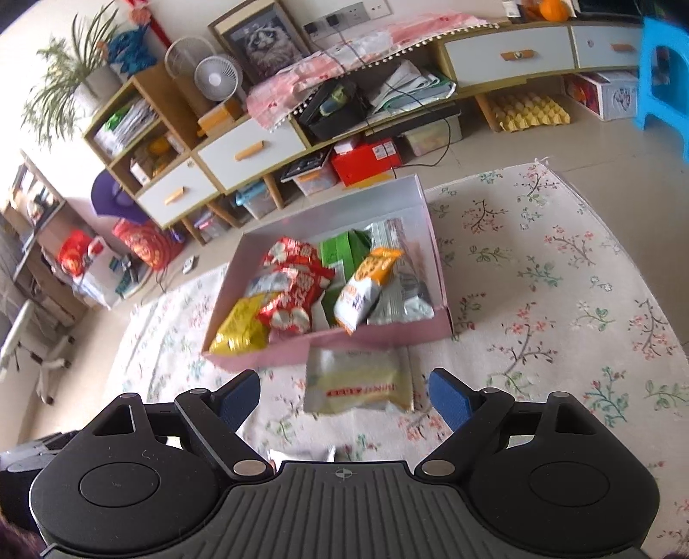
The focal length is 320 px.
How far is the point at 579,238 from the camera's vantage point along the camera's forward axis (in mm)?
249

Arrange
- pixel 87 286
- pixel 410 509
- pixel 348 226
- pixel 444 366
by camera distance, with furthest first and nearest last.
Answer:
pixel 87 286 > pixel 348 226 > pixel 444 366 > pixel 410 509

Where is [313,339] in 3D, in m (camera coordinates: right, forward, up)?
(-0.027, 0.267, -0.035)

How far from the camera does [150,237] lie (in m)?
1.341

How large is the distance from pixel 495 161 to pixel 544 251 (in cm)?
76.1

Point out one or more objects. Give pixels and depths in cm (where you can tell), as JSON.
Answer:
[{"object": "pale cream packet", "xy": [358, 380], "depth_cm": 24.9}, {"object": "silver wrapper", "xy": [302, 454]}, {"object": "pink box", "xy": [375, 335], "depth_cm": 25.8}, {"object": "yellow bag", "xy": [239, 329], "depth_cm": 27.8}, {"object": "orange-and-white pack", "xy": [366, 284], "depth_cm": 24.4}]

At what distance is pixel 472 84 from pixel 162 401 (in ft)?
3.672

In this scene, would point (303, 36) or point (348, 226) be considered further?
point (303, 36)

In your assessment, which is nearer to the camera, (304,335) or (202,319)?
(304,335)

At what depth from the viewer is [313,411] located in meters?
0.231

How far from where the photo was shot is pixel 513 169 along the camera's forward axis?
1.137 feet

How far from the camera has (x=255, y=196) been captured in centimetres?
119.3

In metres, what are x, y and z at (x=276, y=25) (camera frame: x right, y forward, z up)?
(-0.247, 0.829, 0.983)

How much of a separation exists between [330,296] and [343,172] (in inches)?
35.34

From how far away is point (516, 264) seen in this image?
26.9 centimetres

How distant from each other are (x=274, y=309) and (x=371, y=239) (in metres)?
0.113

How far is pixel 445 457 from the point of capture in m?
0.060

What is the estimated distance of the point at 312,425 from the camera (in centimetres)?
26.3
